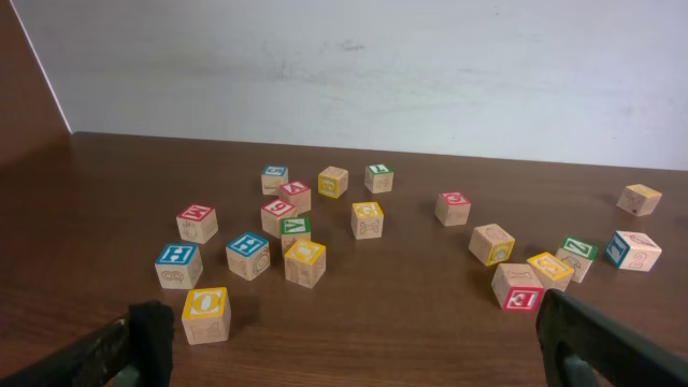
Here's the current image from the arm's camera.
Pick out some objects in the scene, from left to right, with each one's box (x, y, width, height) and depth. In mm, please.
wooden alphabet block: [155, 243, 48, 46], 309 mm
wooden alphabet block: [176, 204, 42, 40], 371 mm
wooden alphabet block: [182, 287, 49, 58], 265 mm
wooden alphabet block: [226, 232, 44, 49], 324 mm
wooden alphabet block: [261, 199, 36, 39], 395 mm
wooden alphabet block: [261, 166, 27, 30], 469 mm
wooden alphabet block: [278, 181, 33, 33], 430 mm
wooden alphabet block: [281, 217, 30, 37], 361 mm
wooden alphabet block: [285, 240, 41, 48], 321 mm
wooden alphabet block: [318, 167, 30, 32], 466 mm
wooden alphabet block: [352, 202, 32, 38], 388 mm
wooden alphabet block: [364, 164, 29, 30], 479 mm
wooden alphabet block: [435, 191, 36, 36], 417 mm
wooden alphabet block: [469, 224, 46, 43], 355 mm
wooden alphabet block: [491, 263, 54, 49], 303 mm
wooden alphabet block: [527, 253, 47, 38], 319 mm
wooden alphabet block: [556, 238, 42, 45], 344 mm
wooden alphabet block: [605, 231, 57, 41], 361 mm
wooden alphabet block: [617, 184, 45, 32], 461 mm

